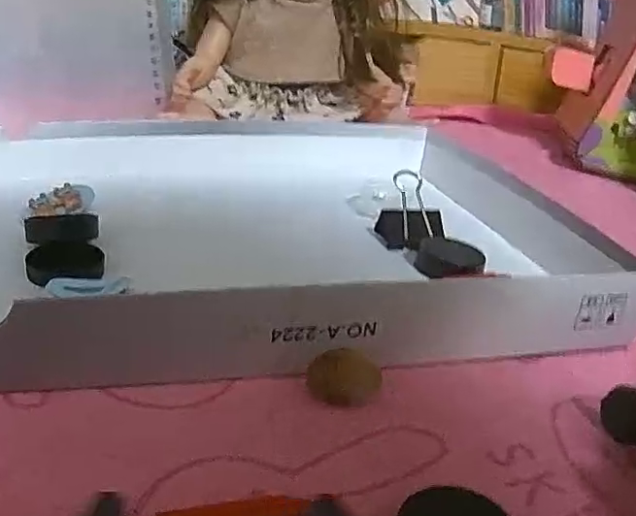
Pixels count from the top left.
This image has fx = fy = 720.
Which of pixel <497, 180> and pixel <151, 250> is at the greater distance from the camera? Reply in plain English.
Measured from the camera, the farther of pixel <497, 180> and pixel <151, 250> is pixel <497, 180>.
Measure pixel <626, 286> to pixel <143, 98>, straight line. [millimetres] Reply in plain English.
A straight line from pixel <626, 286> to pixel <143, 98> would be 388 millimetres long.
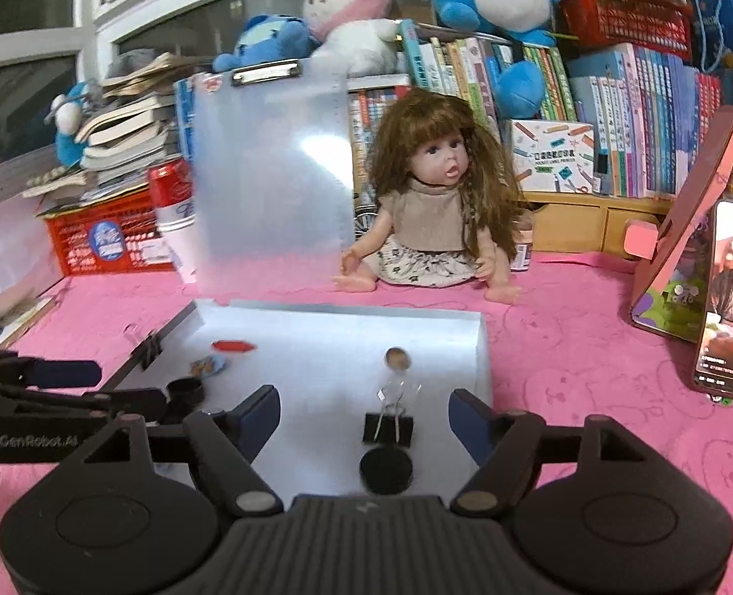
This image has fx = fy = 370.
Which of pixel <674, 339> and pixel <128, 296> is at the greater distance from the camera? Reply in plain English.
Measured from the camera, the farther of pixel <674, 339> and pixel <128, 296> is pixel <128, 296>.
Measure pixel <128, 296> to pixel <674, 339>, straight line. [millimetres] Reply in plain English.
A straight line from pixel <128, 296> to pixel <674, 339> would be 729 millimetres long.
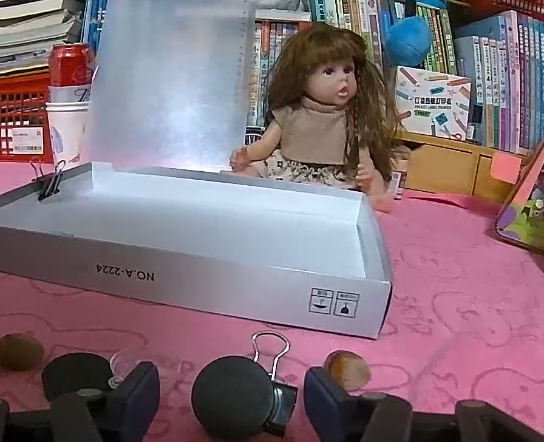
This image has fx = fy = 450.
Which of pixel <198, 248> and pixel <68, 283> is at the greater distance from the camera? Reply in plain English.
Measured from the camera, the farther of pixel <198, 248> and pixel <68, 283> is pixel <198, 248>.
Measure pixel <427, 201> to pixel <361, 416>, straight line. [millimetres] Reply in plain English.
A straight line from pixel <427, 201> to pixel <361, 416> would be 588 millimetres long.
